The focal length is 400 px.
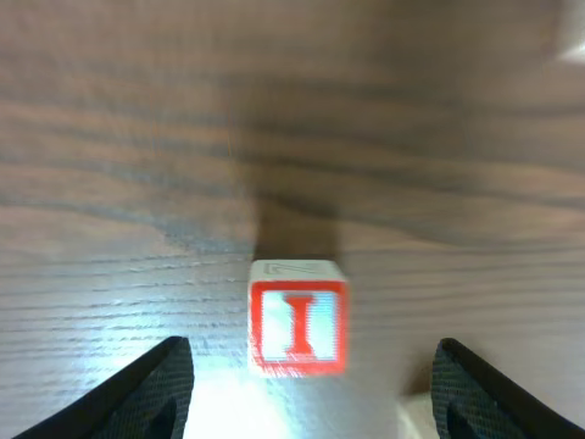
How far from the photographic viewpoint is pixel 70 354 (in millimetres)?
148

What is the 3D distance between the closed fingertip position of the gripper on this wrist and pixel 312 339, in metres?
0.027

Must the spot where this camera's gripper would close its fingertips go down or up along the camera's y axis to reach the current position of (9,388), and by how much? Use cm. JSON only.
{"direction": "down", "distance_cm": 2.8}

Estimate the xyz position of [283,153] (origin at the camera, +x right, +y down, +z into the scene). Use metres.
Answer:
(-0.003, -0.025, 0.147)

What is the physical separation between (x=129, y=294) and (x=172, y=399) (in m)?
0.069

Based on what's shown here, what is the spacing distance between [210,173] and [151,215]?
0.085 ft

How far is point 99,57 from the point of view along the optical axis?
14.0cm

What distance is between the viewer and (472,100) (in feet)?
0.490

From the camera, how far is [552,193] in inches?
6.10

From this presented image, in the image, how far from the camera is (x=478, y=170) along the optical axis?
5.99 inches

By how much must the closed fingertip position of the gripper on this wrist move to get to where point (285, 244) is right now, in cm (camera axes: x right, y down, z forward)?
(-0.6, -2.4, 5.5)

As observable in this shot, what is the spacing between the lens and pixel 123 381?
71mm

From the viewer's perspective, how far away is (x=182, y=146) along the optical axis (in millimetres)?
144

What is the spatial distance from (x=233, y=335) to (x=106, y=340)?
0.046 meters

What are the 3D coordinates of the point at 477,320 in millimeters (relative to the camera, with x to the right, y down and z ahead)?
(76, 41, 158)

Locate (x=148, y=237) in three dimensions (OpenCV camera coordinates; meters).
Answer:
(-0.052, 0.006, 0.146)

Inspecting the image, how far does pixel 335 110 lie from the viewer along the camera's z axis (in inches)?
5.77

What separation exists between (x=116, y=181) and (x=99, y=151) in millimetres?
12

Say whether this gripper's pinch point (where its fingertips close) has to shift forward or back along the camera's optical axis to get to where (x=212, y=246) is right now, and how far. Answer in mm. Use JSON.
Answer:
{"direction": "forward", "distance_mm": 53}

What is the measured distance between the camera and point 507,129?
0.496 ft

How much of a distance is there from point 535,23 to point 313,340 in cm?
14.6

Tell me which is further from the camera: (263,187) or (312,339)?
(263,187)

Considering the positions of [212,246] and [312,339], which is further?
[212,246]

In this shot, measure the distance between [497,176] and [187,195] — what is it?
12.0 cm
